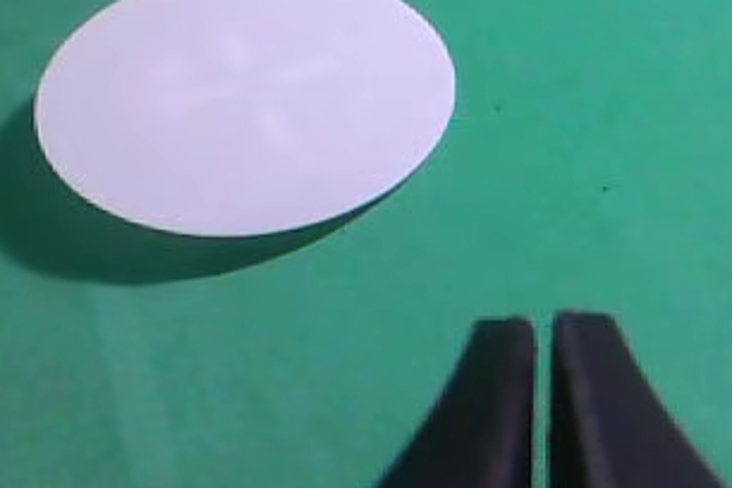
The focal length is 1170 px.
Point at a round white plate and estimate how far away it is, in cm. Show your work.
Location: (247, 99)
Edges: (37, 100), (453, 100)
Apparent size = 453 − 37 = 416 px
Physical size ≈ 11.8 cm
Depth = focal length × physical size ÷ apparent size = 1170 × 11.8 ÷ 416 = 33.2 cm
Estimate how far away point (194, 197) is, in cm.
31.1
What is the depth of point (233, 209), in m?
0.308
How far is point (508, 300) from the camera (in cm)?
28.6
